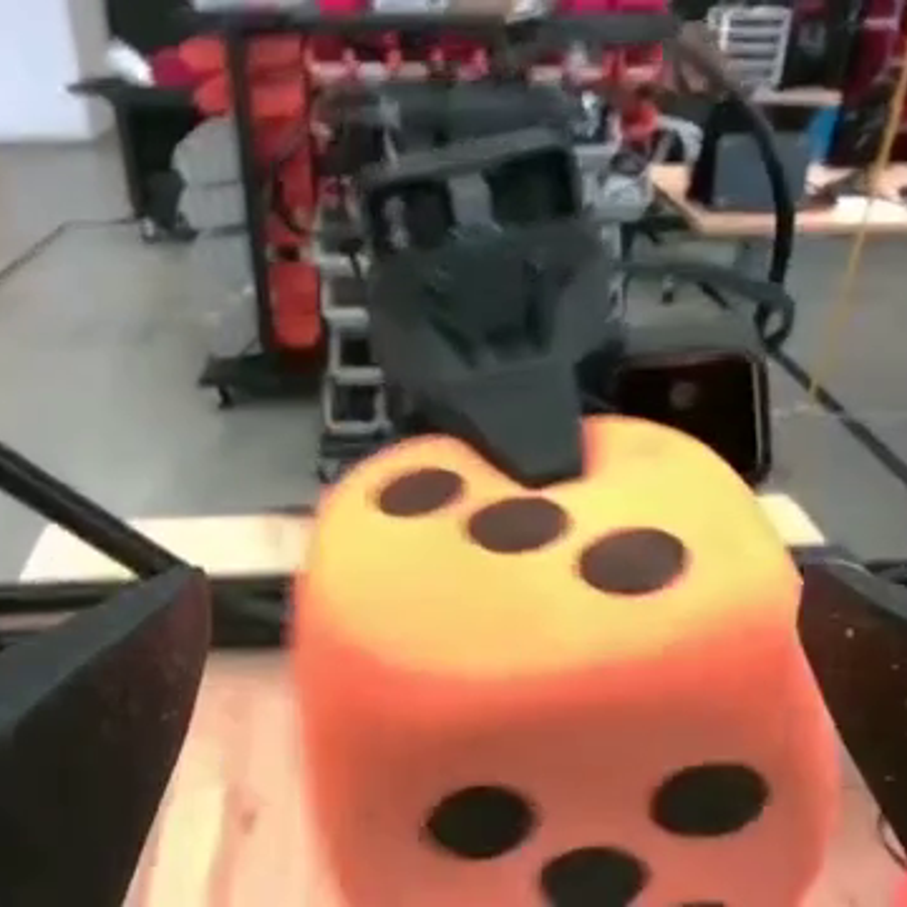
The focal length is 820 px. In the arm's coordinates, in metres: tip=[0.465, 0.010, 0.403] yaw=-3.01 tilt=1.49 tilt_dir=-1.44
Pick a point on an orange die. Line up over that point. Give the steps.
Orange die: at (568, 734)
Where the gripper would land: (500, 718)
Offset right in the picture ≈ 0.010 m
Offset up in the picture ≈ 0.000 m
Picture right, in the arm's axes = (cos(yaw), sin(yaw)) = (cos(-3.01), sin(-3.01)) = (-0.991, -0.131)
Picture up, in the arm's axes = (-sin(yaw), cos(yaw)) = (0.131, -0.991)
Move = offset right × picture right + offset up × picture up = 0.010 × (-0.991, -0.131) + 0.000 × (0.131, -0.991) = (-0.010, -0.001) m
New position = tip + move = (0.465, 0.010) + (-0.010, -0.001) = (0.455, 0.009) m
Distance to move = √((-0.010)² + (-0.001)²) = 0.010 m
Lined up before moving (within 0.02 m)? 0.010 < 0.02, so yes
